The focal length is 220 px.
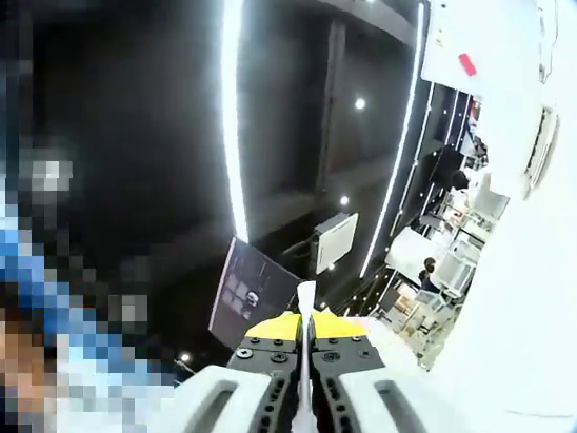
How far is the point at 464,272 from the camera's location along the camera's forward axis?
226.5 centimetres

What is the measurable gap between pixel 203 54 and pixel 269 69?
73.0 centimetres

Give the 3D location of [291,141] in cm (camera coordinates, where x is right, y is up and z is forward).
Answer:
(2.4, 90.5, 257.7)

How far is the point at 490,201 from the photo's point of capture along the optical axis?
1.582 meters

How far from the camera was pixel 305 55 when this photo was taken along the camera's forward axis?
81.01 inches

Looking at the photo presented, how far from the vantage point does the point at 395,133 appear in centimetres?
374.9

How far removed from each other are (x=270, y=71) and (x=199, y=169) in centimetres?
126.0

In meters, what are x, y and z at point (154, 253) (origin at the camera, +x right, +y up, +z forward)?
(-1.496, -0.407, 2.109)

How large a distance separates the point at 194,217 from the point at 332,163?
204.7cm

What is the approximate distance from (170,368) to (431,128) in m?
7.724

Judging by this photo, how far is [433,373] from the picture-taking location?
0.384 meters

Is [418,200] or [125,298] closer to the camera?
[125,298]

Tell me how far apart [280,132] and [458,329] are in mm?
2454

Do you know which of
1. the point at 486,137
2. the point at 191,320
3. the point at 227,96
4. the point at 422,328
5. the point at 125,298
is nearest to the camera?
the point at 486,137

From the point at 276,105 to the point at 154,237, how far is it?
1.949 m

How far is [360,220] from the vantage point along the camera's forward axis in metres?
4.362

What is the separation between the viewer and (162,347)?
8.562ft

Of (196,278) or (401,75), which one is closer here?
(196,278)

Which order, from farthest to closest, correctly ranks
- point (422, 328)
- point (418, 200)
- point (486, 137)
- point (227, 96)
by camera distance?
1. point (418, 200)
2. point (422, 328)
3. point (227, 96)
4. point (486, 137)

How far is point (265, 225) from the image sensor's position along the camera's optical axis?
295.6cm

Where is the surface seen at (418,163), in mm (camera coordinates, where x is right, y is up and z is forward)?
(3383, 1387, 4958)

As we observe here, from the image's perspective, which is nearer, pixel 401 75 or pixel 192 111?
pixel 192 111

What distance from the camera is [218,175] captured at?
7.311 feet
